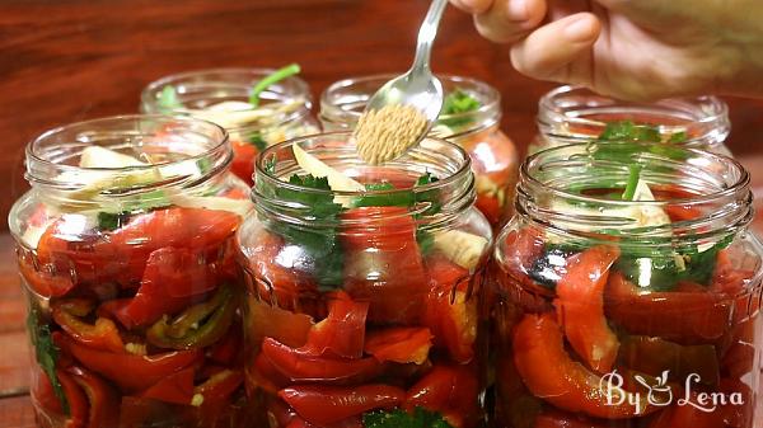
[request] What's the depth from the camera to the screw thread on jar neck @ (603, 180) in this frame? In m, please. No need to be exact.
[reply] 0.57
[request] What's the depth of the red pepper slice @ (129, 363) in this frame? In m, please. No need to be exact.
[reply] 0.56
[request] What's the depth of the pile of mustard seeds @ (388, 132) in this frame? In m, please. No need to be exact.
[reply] 0.56
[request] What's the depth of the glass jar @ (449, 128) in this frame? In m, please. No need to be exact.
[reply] 0.64
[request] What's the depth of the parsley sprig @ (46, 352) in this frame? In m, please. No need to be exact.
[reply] 0.57
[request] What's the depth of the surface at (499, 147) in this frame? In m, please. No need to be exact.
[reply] 0.66
